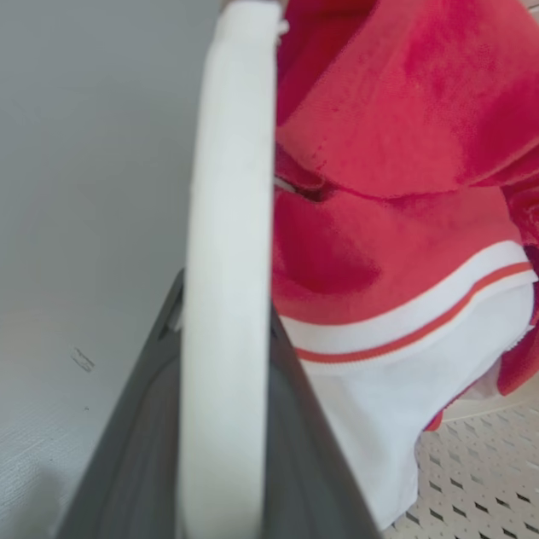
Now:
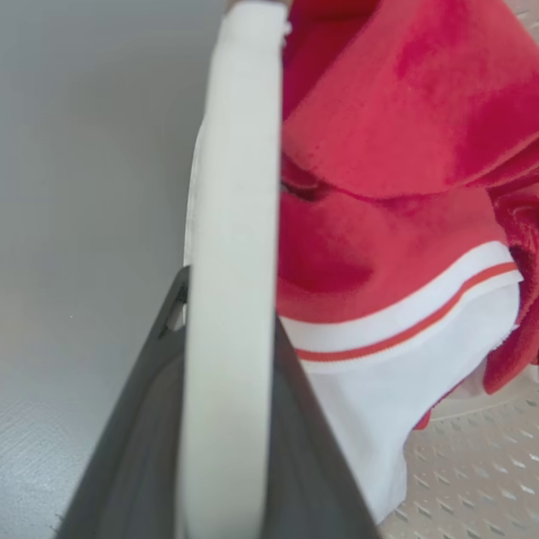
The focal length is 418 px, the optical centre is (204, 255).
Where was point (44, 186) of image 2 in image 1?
[67, 155]
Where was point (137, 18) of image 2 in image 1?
[117, 68]
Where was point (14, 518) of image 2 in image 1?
[44, 354]
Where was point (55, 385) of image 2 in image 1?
[71, 270]
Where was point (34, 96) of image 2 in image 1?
[62, 109]
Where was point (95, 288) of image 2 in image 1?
[94, 213]
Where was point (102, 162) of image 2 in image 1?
[99, 143]
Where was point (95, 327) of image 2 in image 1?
[95, 236]
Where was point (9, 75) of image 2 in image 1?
[49, 98]
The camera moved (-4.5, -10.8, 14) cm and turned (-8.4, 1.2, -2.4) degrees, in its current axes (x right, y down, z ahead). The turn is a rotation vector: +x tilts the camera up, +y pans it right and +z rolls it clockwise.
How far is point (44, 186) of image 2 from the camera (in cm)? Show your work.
Same point in image 1: (67, 155)
Lens distortion: small
With the camera's turn undone = (67, 155) rotated by (8.4, -1.2, 2.4) degrees = (56, 80)
Disparity in y = 80 - 186 = -106 px
Pixels from centre = 80 - 255 = -175 px
Depth = (focal length * move down - pixels from centre * move ahead) / disparity = (418 * (-10.8) - (-175) * 14) / (-106) = (-4514.4 - (-2450)) / (-106) = -2064.4 / (-106) = 19.5 cm
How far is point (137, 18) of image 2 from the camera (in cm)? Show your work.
Same point in image 1: (117, 68)
Lens distortion: small
With the camera's turn undone = (117, 68) rotated by (8.4, -1.2, 2.4) degrees = (110, -17)
Disparity in y = -17 - 18 = -35 px
Pixels from centre = -17 - 255 = -272 px
Depth = (focal length * move down - pixels from centre * move ahead) / disparity = (418 * (-10.8) - (-272) * 14) / (-35) = (-4514.4 - (-3808)) / (-35) = -706.4 / (-35) = 20.2 cm
